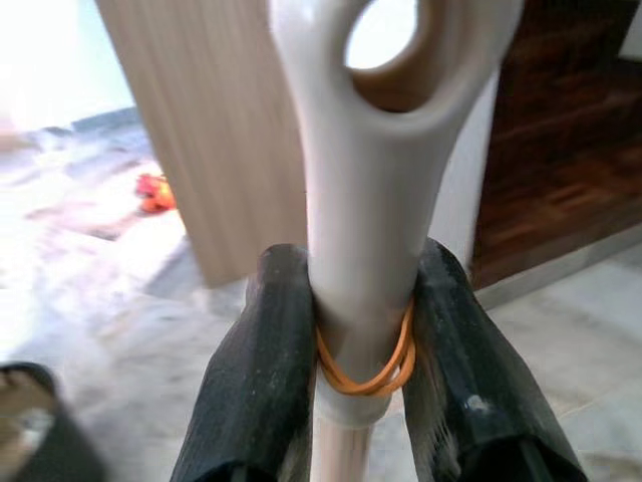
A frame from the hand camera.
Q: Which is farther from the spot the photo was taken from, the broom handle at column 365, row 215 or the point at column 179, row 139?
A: point at column 179, row 139
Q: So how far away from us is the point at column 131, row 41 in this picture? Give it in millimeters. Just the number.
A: 870
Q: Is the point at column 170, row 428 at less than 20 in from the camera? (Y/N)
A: N
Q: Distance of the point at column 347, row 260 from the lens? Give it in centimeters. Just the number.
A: 6.8
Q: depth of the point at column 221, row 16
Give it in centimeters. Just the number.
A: 89.0
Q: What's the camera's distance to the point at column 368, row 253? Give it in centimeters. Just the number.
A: 6.6
